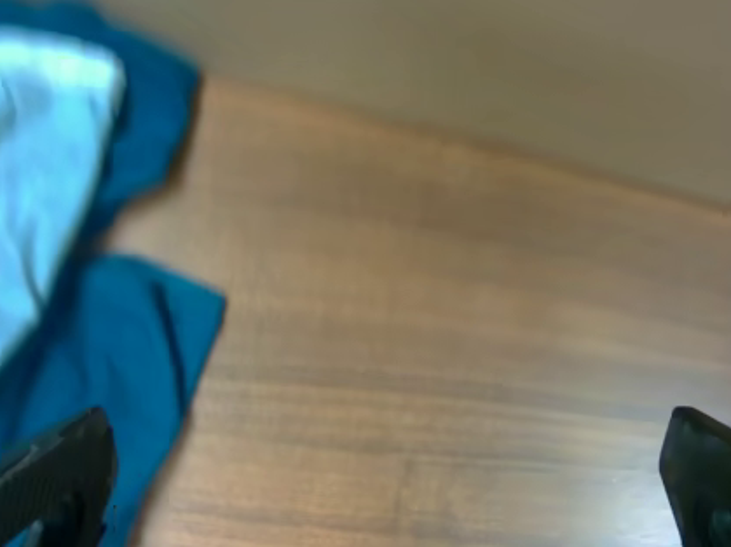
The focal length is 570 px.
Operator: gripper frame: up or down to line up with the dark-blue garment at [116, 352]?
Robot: down
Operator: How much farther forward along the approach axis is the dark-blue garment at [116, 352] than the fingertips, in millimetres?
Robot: ~234 mm
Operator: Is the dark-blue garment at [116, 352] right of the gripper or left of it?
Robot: left
